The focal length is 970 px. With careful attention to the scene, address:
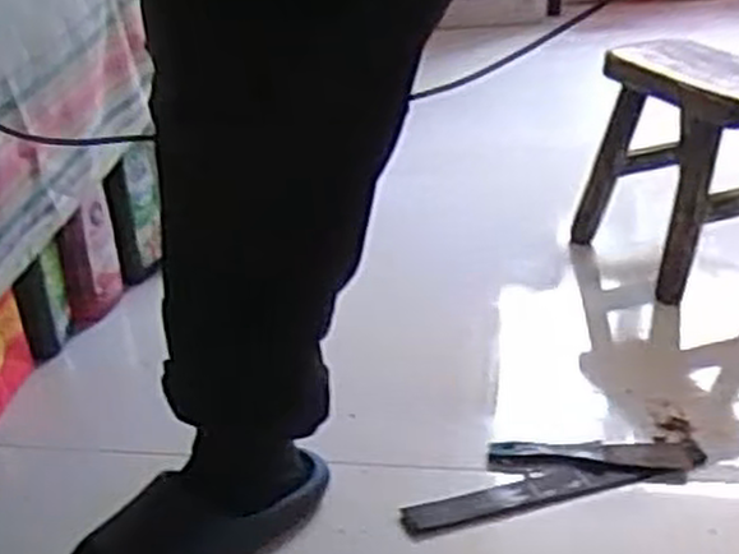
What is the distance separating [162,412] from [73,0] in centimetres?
65.3

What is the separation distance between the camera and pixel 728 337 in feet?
4.346

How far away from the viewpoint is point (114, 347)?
1.296 metres

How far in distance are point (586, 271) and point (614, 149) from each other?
172 mm

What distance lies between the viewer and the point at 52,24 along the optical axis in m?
0.772

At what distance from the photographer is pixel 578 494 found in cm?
90.9

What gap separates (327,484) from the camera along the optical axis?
2.997 feet

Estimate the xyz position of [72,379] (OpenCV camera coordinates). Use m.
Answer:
(-0.384, 0.133, 1.216)

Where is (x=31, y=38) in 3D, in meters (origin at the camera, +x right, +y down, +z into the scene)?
(-0.257, -0.178, 0.734)

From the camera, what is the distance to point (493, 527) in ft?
2.877

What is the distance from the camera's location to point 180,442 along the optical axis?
1.314 m

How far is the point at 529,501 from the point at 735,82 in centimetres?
54.1

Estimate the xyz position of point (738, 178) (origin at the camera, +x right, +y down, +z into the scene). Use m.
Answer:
(0.445, -0.116, 1.250)

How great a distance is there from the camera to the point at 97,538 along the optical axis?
80.7 cm

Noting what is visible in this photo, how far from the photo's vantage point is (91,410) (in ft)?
3.995
